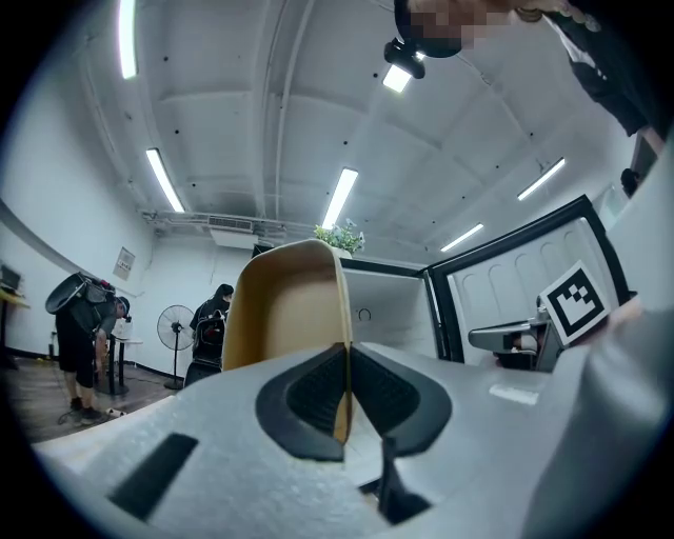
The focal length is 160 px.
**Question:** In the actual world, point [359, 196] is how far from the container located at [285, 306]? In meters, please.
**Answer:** It's about 3.31 m.

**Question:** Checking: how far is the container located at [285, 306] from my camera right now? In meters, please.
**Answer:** About 0.17 m from the camera.

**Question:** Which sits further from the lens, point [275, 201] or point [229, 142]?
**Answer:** Point [275, 201] is deeper.

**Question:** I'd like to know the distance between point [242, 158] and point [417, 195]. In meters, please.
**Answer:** It's about 3.36 m.

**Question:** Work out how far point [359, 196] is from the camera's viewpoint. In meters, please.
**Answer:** About 3.08 m.

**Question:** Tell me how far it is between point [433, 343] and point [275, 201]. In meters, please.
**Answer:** The distance is about 3.21 m.

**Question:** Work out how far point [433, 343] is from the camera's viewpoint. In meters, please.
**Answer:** Maybe 0.32 m.

